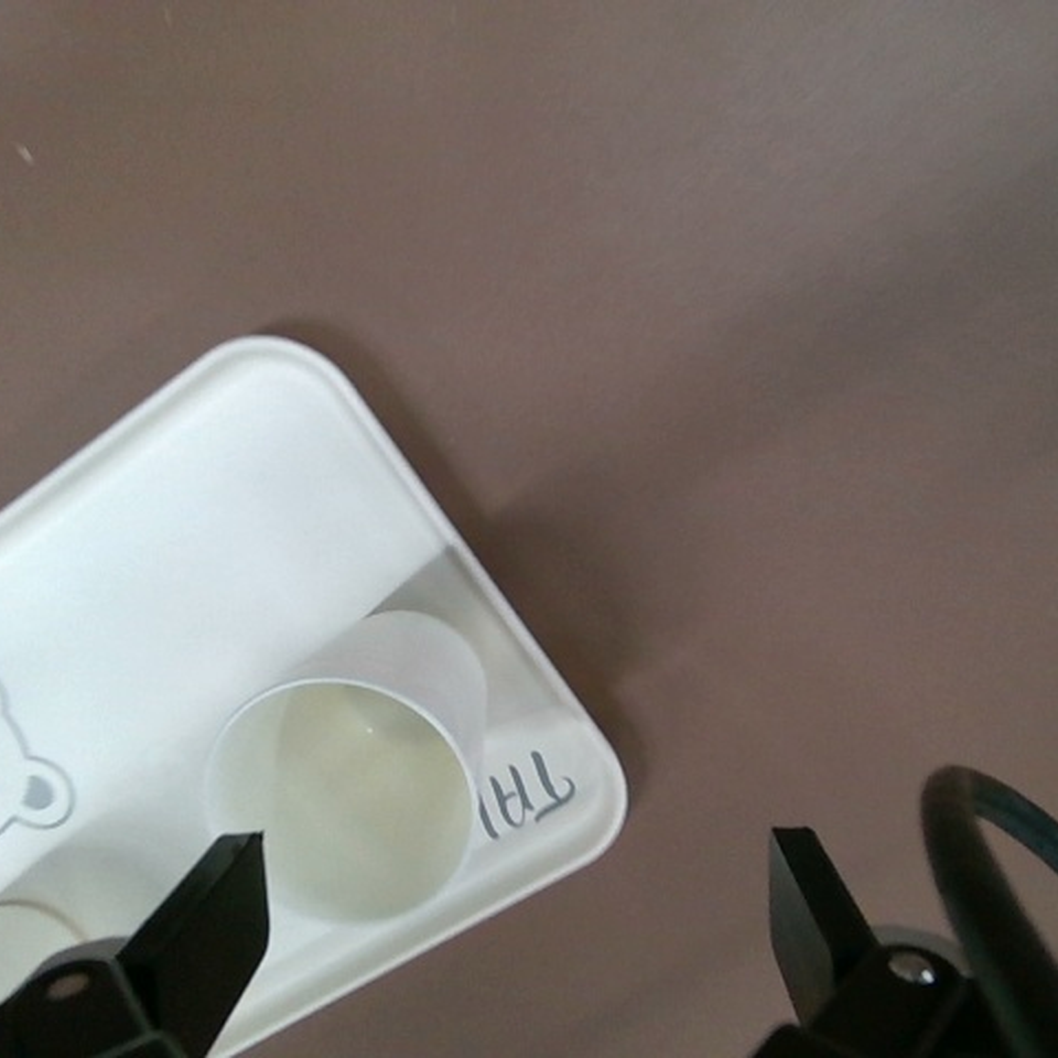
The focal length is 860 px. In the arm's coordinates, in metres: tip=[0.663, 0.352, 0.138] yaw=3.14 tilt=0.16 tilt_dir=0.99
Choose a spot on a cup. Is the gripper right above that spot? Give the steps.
Cup: pixel (351, 761)
Going straight down, the gripper lands at: (573, 603)
Gap right in the image ≈ -0.076 m
Gap up in the image ≈ -0.051 m
Image right, in the arm's axes = (cos(yaw), sin(yaw)) = (cos(3.14), sin(3.14)) = (-1.000, 0.002)
Image up, in the arm's axes = (-sin(yaw), cos(yaw)) = (-0.002, -1.000)
Move = gap right · image right + gap up · image up = -0.076 · (-1.000, 0.002) + (-0.051) · (-0.002, -1.000) = (0.076, 0.051) m
Target = tip + move = (0.663, 0.352) + (0.076, 0.051) = (0.739, 0.403) m
Distance to move = √(0.076² + 0.051²) = 0.092 m
Lined up (within 0.02 m)? 0.092 ≥ 0.02, so no
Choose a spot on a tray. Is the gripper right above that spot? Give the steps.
Tray: pixel (56, 673)
Going straight down, the gripper lands at: (573, 603)
Gap right in the image ≈ -0.194 m
Gap up in the image ≈ -0.029 m
Image right, in the arm's axes = (cos(yaw), sin(yaw)) = (cos(3.14), sin(3.14)) = (-1.000, 0.002)
Image up, in the arm's axes = (-sin(yaw), cos(yaw)) = (-0.002, -1.000)
Move = gap right · image right + gap up · image up = -0.194 · (-1.000, 0.002) + (-0.029) · (-0.002, -1.000) = (0.194, 0.029) m
Target = tip + move = (0.663, 0.352) + (0.194, 0.029) = (0.857, 0.381) m
Distance to move = √(0.194² + 0.029²) = 0.196 m
Lined up (within 0.02 m)? 0.196 ≥ 0.02, so no
